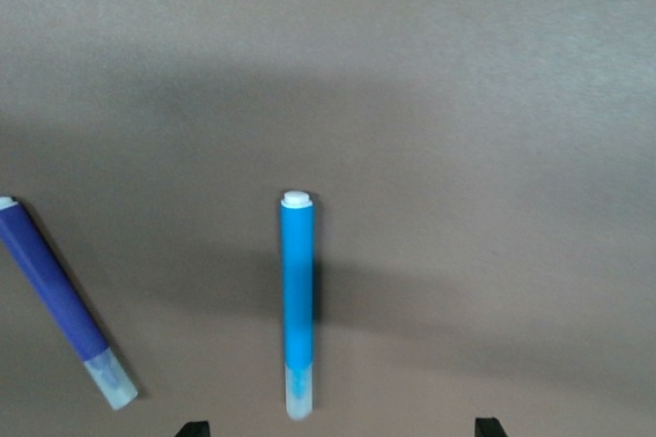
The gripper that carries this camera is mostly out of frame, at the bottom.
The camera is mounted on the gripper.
The vertical component of the blue marker at [21, 238]'s offset from the gripper axis, in the wrist image, is 6.5 cm up.
Measured against the claw, the blue marker at [21, 238] lies left.
For the fingertips to be even with the blue marker at [21, 238], the arm must advance 7.5 cm.
